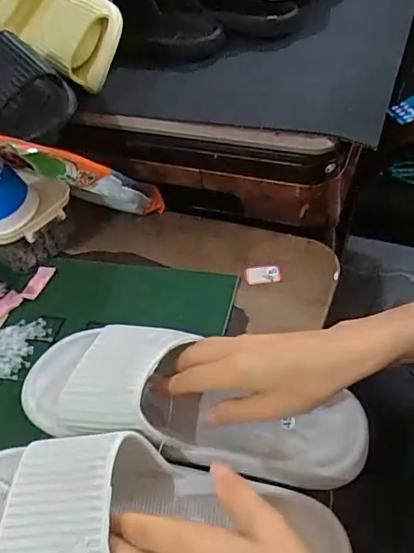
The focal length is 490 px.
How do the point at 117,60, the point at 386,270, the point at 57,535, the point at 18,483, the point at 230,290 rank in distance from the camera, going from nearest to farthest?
1. the point at 57,535
2. the point at 18,483
3. the point at 230,290
4. the point at 117,60
5. the point at 386,270

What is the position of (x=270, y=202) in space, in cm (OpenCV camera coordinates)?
(7.6, -8.8, 57.8)

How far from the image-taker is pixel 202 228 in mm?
598

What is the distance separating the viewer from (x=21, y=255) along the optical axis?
574 millimetres

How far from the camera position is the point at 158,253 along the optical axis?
0.59 metres

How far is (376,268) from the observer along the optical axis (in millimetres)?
1434

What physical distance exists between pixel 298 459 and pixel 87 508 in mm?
157

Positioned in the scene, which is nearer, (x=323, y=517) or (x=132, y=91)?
(x=323, y=517)

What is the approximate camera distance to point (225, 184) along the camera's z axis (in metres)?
0.59

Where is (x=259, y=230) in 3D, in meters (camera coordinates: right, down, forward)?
(0.062, -0.055, 0.577)

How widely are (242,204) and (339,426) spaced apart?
0.30m

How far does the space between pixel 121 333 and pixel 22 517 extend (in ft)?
0.51

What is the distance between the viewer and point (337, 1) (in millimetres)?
742

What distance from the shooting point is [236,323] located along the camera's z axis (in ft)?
1.62

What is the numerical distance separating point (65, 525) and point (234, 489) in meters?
0.11

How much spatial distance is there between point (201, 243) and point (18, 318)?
0.707 feet

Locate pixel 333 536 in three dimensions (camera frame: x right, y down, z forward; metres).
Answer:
(0.087, 0.178, 0.340)

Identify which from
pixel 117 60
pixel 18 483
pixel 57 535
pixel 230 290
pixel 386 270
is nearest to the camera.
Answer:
pixel 57 535

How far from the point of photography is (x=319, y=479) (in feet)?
1.21

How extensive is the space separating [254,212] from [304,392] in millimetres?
297

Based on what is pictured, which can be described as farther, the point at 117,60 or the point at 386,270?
the point at 386,270

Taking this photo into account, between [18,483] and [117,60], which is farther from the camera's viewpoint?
[117,60]

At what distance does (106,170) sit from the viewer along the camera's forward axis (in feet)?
1.73
